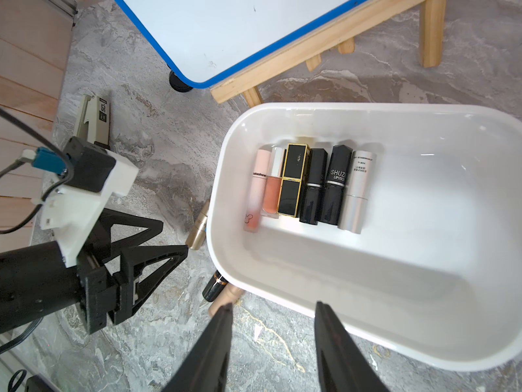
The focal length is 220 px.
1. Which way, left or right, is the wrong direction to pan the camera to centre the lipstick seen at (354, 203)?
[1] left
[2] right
1
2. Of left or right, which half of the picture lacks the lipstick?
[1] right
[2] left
2
